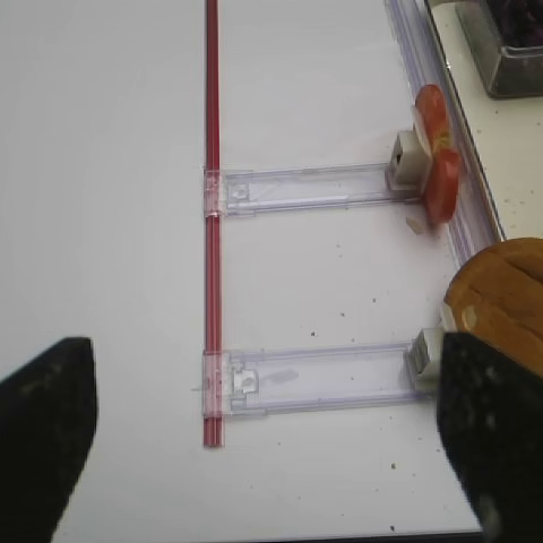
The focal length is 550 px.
Q: Suppose the photo is turned upside down. Does the red strip at (213,287) end up nearer the top than the tomato slice at (441,187)?
A: yes
Q: Mirror this picture across its horizontal midline: is the tomato slice at (441,187) now right or left of centre?
A: right
Q: If this photo were rotated a quarter turn counterclockwise, would the tomato slice at (441,187) end up below or above the red strip at (213,287)?
A: above
